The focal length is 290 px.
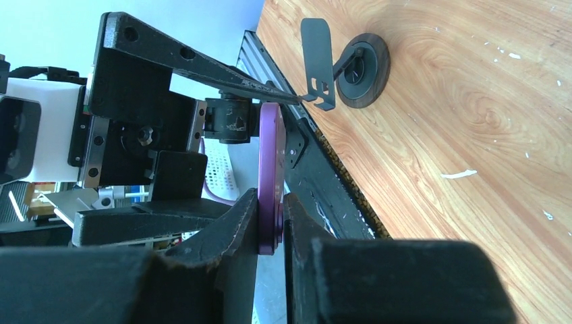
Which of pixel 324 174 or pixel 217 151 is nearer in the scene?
pixel 324 174

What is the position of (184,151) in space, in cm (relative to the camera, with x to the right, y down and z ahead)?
(-8.0, -0.7, 23.4)

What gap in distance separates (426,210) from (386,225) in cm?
5.9

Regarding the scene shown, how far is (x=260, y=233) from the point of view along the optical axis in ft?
0.41

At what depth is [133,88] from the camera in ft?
0.60

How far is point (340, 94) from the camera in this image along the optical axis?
40.5 cm

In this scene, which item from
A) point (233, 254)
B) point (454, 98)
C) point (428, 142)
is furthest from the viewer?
point (428, 142)

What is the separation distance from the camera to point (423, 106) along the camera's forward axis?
299 millimetres

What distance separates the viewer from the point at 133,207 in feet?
0.63

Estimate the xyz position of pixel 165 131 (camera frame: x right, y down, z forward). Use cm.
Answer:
(-8.9, -2.2, 21.8)

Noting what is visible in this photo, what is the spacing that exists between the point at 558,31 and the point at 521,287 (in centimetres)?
19.3

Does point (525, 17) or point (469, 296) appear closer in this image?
point (469, 296)

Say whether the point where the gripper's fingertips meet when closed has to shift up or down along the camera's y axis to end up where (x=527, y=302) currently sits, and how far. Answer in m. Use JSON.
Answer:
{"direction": "down", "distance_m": 0.092}

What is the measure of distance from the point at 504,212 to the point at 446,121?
0.312 feet

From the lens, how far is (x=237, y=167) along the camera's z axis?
2.609 ft

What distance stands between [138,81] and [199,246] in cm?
14.8

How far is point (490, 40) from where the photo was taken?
0.796ft

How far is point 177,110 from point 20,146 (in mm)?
98

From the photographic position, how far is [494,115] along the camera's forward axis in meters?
0.24

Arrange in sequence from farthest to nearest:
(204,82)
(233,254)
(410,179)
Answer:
(410,179) > (204,82) > (233,254)

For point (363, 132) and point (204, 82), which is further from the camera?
point (363, 132)

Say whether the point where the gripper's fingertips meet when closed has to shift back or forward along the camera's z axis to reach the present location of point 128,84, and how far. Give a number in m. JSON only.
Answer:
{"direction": "forward", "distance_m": 0.030}

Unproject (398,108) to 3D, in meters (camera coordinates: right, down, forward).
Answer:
(0.131, -0.059, 0.327)

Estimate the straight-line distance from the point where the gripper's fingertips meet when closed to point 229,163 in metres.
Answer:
0.71

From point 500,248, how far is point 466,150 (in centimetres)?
8.7

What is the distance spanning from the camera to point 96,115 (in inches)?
6.64

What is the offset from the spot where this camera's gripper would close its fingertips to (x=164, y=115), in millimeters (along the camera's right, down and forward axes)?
(-80, -50, 61)
